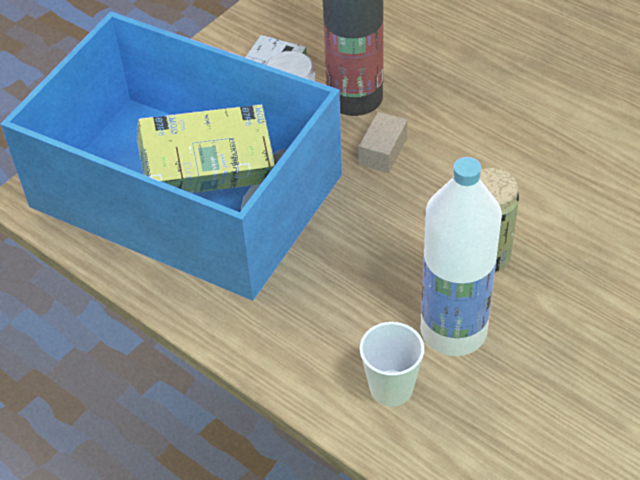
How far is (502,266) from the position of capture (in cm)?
162.3

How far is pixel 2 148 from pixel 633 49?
1523 millimetres

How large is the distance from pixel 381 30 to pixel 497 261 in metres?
0.39

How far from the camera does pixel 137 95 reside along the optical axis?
6.099 feet

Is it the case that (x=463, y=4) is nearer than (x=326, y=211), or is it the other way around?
(x=326, y=211)

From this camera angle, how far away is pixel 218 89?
5.734 ft

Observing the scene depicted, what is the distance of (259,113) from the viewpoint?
1655 mm

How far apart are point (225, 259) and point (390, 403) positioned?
0.949 feet

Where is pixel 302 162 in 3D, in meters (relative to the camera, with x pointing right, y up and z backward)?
(-0.023, 0.104, -1.603)

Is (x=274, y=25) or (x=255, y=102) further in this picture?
(x=274, y=25)

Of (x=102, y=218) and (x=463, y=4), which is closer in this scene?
(x=102, y=218)

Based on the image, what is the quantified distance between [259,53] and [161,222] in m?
0.42

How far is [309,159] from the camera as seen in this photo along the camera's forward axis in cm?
162.2

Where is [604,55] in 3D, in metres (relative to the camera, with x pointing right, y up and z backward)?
(0.453, 0.294, -1.905)

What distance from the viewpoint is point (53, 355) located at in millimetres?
2408

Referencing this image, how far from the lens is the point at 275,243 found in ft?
5.31

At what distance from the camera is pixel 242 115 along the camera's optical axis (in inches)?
64.95
